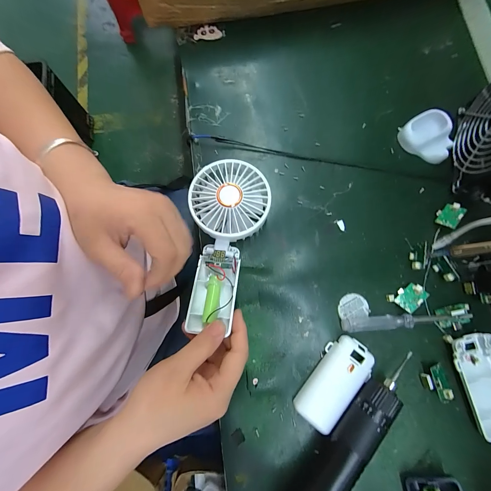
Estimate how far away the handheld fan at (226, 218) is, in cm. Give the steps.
Edges: (230, 159), (225, 336)
Actual size across the view: about 18.9 cm
Size in pixels = sqrt((230 - 225)^2 + (336 - 159)^2) = 177 px
Focal length: about 250 px
Depth = focal length * actual size / size in pixels = 250 * 18.9 / 177 = 26.7 cm
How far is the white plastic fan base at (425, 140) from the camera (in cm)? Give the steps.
Edges: (397, 140), (452, 140)
Actual size across the view: about 6.9 cm
Size in pixels = 452 - 397 = 55 px
Depth = focal length * actual size / size in pixels = 250 * 6.9 / 55 = 31.4 cm
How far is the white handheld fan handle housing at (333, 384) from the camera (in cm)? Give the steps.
Edges: (361, 343), (305, 420)
Actual size across the view: about 9.8 cm
Size in pixels = sqrt((361 - 305)^2 + (420 - 343)^2) = 95 px
Depth = focal length * actual size / size in pixels = 250 * 9.8 / 95 = 25.8 cm
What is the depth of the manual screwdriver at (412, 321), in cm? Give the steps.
Edges: (341, 326), (472, 316)
Actual size across the view: about 14.3 cm
Size in pixels = sqrt((472 - 341)^2 + (326 - 316)^2) = 131 px
Depth = focal length * actual size / size in pixels = 250 * 14.3 / 131 = 27.3 cm
